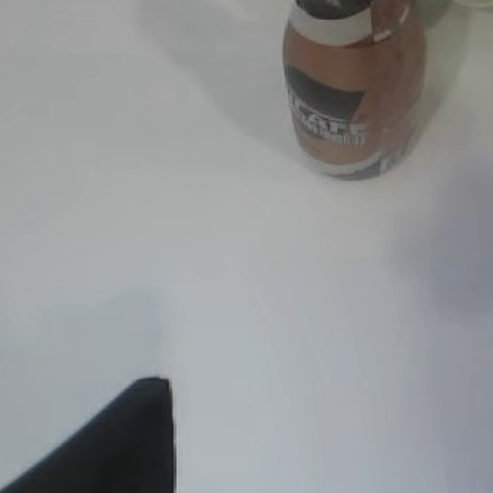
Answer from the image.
- How much up-down offset separates the bottle from the TCP's approach line in the tool frame? Roughly is fine. Tell me briefly.
- A correction of 45 mm up.
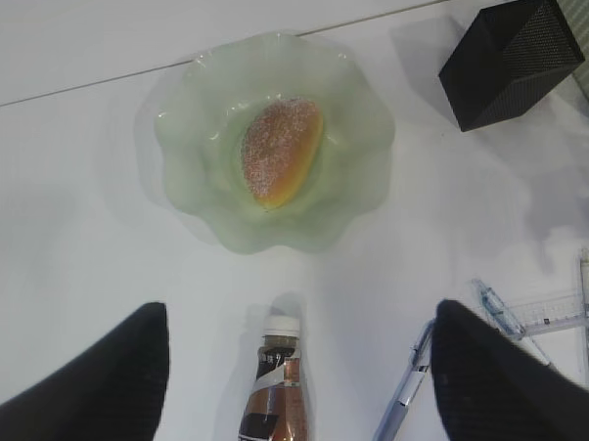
- How much up-down offset separates the plate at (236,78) from the TCP's approach line in the tool frame? Roughly is fine. Tell me briefly.
- A correction of 22 mm up.
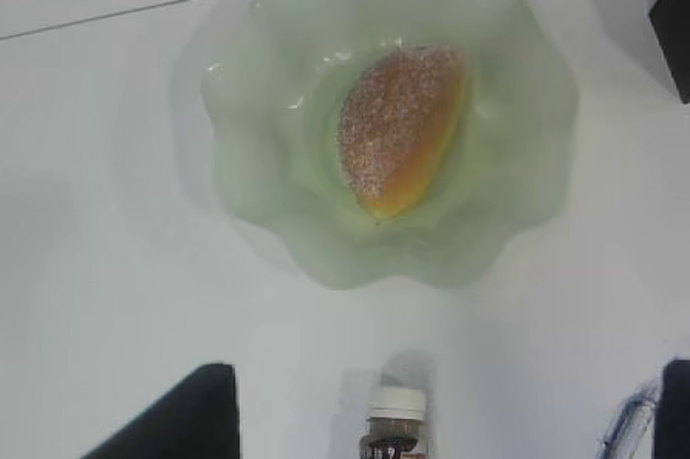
- How much up-down offset separates the pen at (630,422) from the TCP's approach line in the tool frame? Roughly is fine. Tell me briefly.
- A correction of 205 mm down.
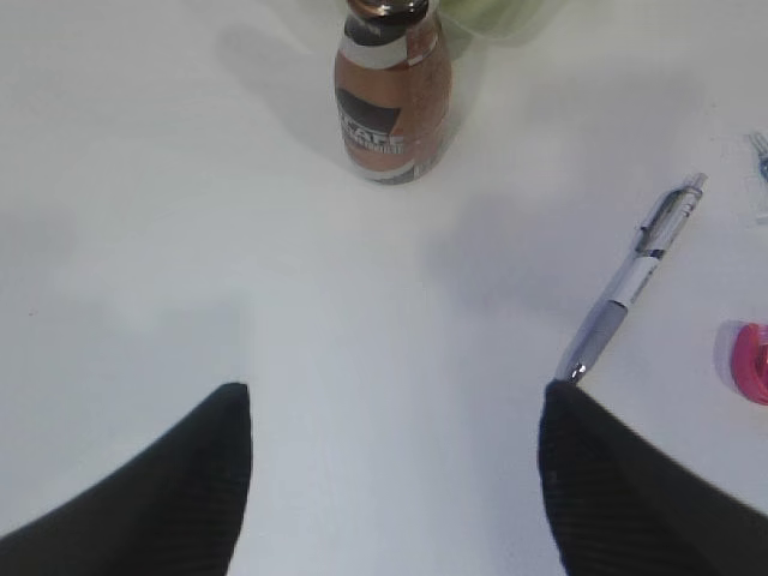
- How much up-down offset separates the bottle at (393,63) from the TCP's approach line in the tool frame? Roughly is fine. Tell me briefly.
- A correction of 64 mm up.
